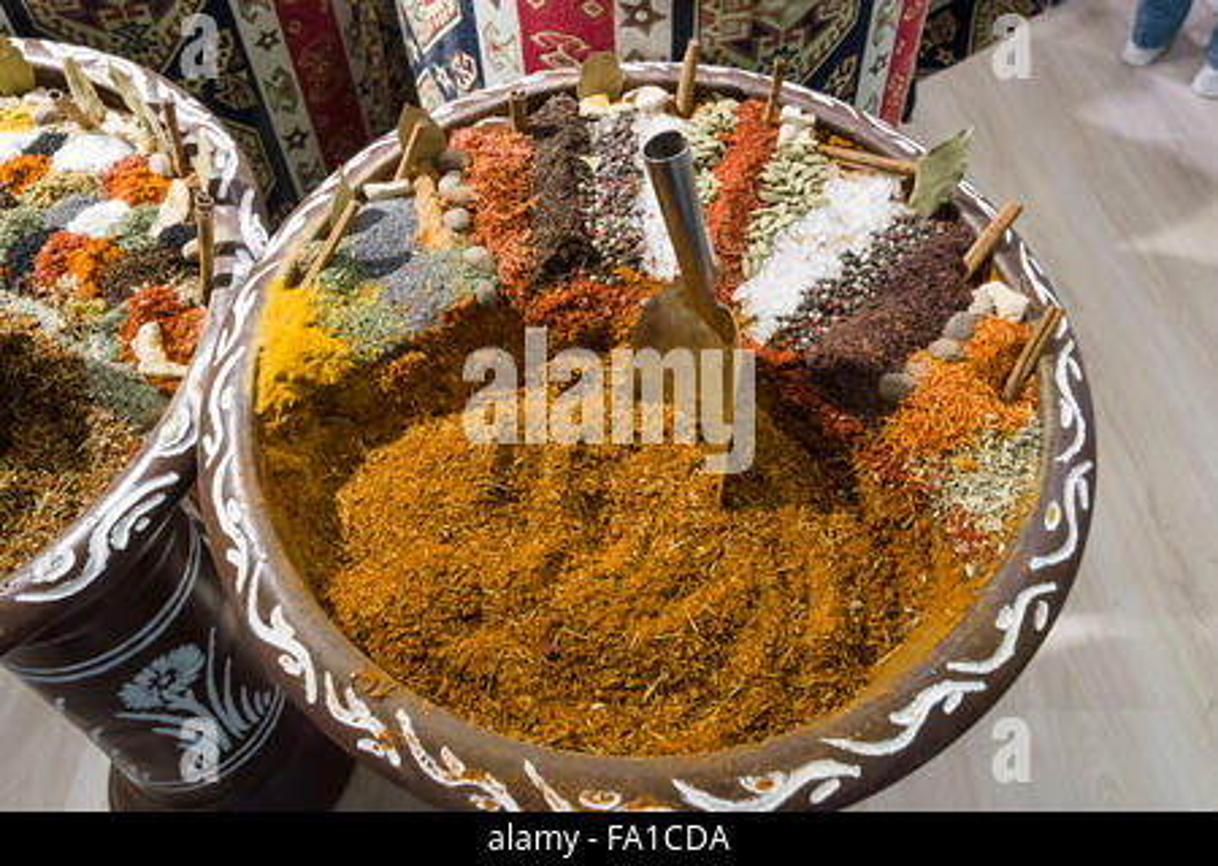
I'm wondering how far the metal scoop at pixel <696, 269> is from the point at <247, 531>. Give it in centimetres. Leave out the unit.
Answer:
35.0
From where this photo was taken, how far away is the mound of orange spice at pixel <613, 569>? Give it in centimetres. Leave out the unit.
Answer:
93.0
i need the depth for the metal scoop
Give it in centimetres. Leave out the unit.
Answer:
88.5
How far away from the viewer does the point at <1002, 564> sit? Give it in centimetres. Leave out the unit.
Answer:
87.6
So how far away from us is the point at <521, 493> in this picture? Give it in centimetres. Leave out the unit.
Answer:
98.2
Tell me if the large wooden spice bowl at pixel <713, 778> is farther away than the point at <991, 315>. Reply YES or NO.
Answer:
NO
